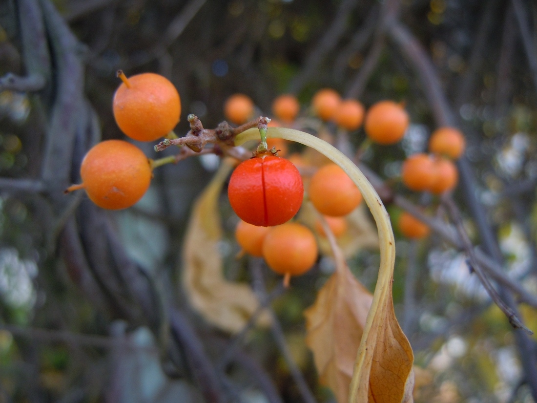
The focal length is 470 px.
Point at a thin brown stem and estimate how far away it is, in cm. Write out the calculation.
Pixel: (478, 267)
Edges: (442, 197), (527, 333)
Apparent size = √((527 - 442)² + (333 - 197)²) = 160 px
Actual size ≈ 2.1 cm
Depth = focal length × actual size / apparent size = 470 × 2.1 / 160 = 6.2 cm
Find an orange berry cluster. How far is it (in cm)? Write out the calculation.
Pixel: (123, 158)
Edges: (100, 206), (160, 75)
Apparent size = √((160 - 100)² + (206 - 75)²) = 144 px
Actual size ≈ 1.6 cm
Depth = focal length × actual size / apparent size = 470 × 1.6 / 144 = 5.2 cm
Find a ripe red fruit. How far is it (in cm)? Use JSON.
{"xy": [266, 191], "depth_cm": 4.8}
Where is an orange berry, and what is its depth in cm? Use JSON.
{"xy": [114, 174], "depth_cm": 5.1}
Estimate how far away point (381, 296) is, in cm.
4.9
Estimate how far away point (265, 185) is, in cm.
4.7
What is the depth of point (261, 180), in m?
0.048
